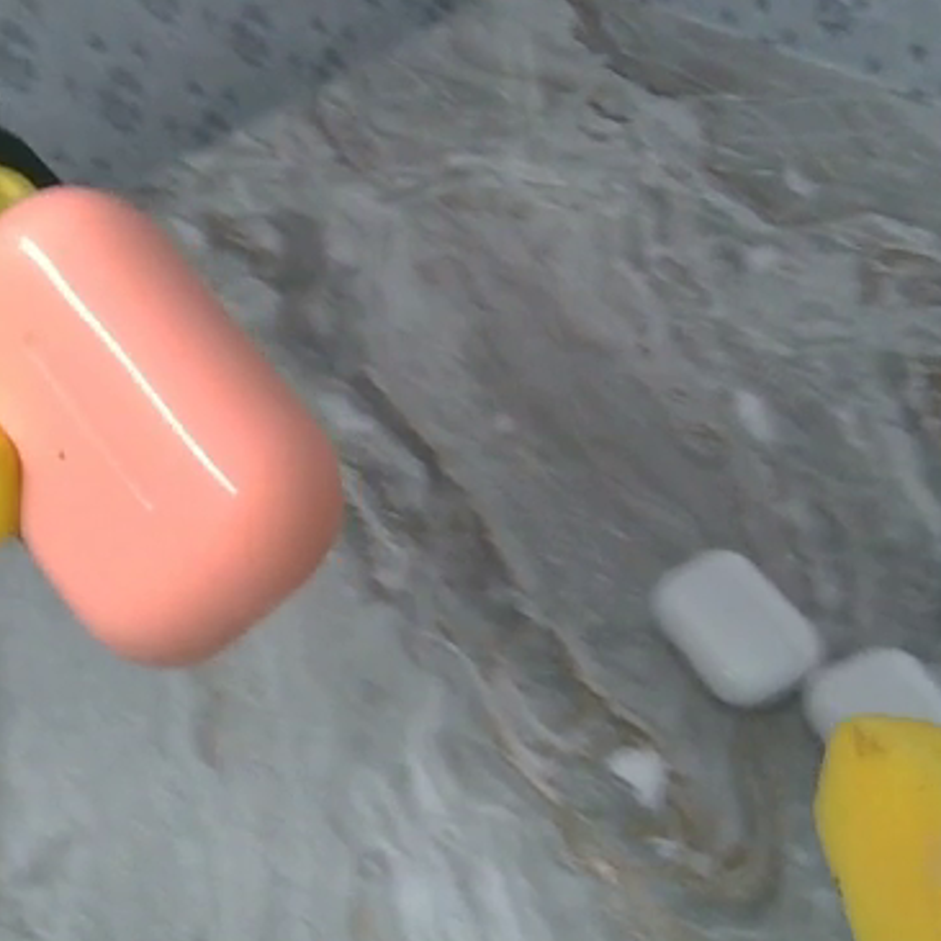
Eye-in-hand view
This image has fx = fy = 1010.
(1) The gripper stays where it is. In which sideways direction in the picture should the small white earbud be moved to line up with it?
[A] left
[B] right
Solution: A
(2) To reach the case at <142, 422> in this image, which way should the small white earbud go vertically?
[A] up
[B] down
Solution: A
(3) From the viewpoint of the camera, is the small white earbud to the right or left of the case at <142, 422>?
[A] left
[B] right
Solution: B
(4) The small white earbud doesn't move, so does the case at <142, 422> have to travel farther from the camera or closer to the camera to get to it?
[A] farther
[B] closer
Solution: A
